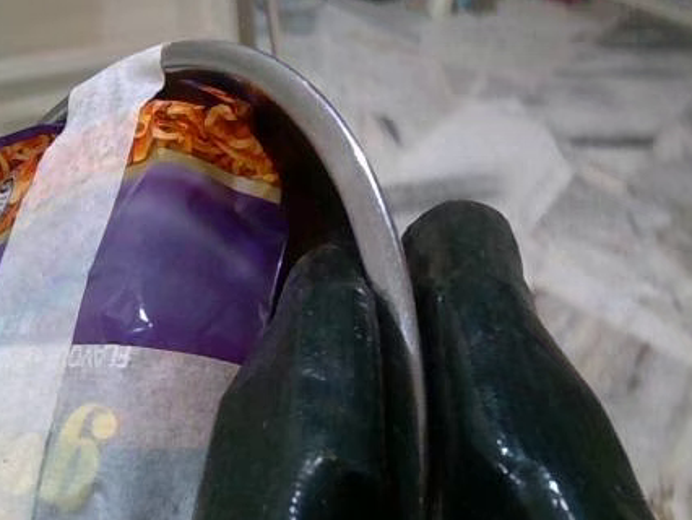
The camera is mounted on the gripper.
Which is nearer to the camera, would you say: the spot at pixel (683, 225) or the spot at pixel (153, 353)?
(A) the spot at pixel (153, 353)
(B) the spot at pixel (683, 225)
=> A
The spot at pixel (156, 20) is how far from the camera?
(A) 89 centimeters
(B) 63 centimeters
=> A
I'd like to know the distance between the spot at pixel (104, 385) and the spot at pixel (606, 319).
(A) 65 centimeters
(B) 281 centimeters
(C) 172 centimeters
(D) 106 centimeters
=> D
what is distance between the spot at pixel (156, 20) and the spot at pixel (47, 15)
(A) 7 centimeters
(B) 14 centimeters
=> B
